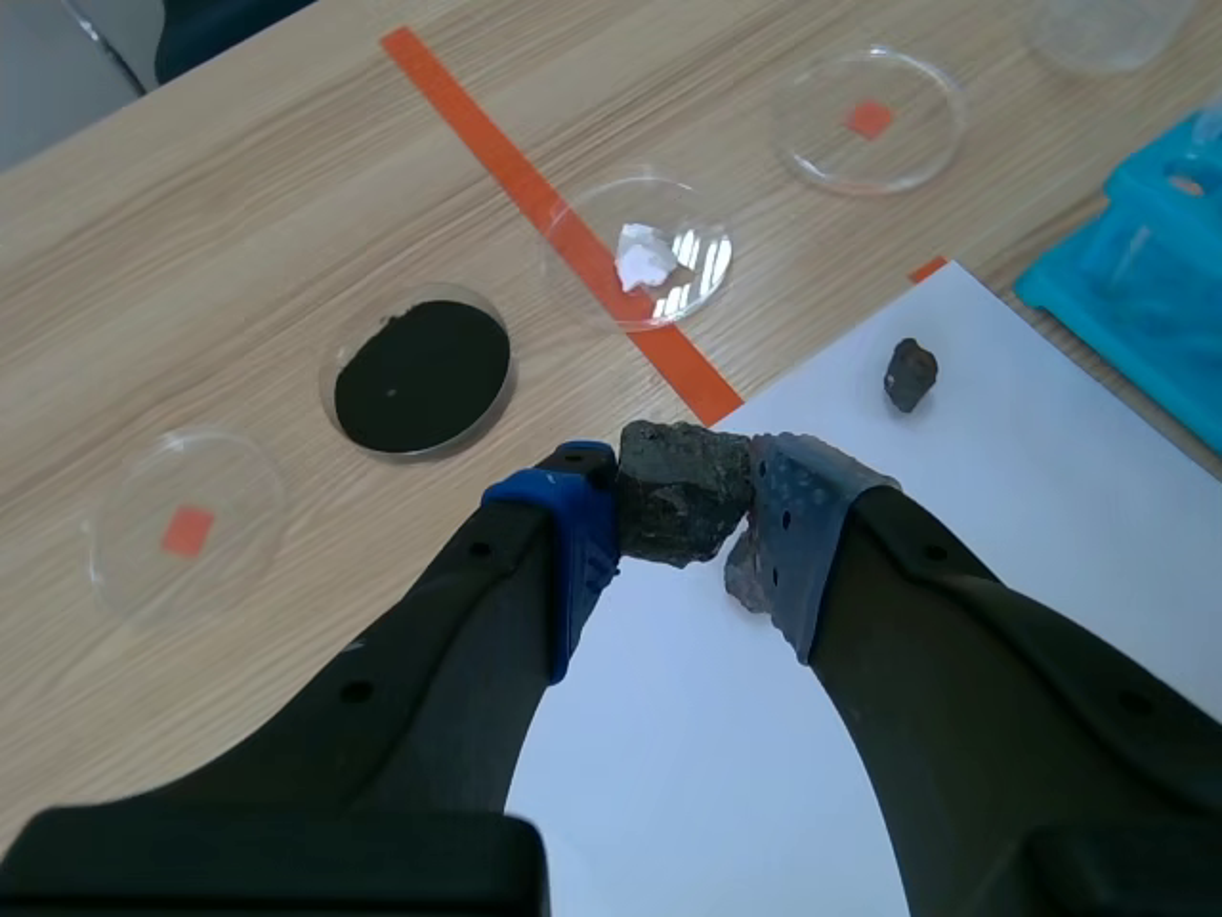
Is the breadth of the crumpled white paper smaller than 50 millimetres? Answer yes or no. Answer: Yes.
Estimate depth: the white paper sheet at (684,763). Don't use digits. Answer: Two hundred sixty-five millimetres.
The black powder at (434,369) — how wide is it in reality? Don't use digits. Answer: Eighty-one millimetres.
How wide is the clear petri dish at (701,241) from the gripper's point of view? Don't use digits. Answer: Eighty-nine millimetres.
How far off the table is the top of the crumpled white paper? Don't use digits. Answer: Eighteen millimetres.
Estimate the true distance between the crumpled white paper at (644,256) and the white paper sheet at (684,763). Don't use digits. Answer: Two hundred twelve millimetres.
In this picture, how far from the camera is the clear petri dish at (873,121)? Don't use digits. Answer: Three hundred seventy millimetres.
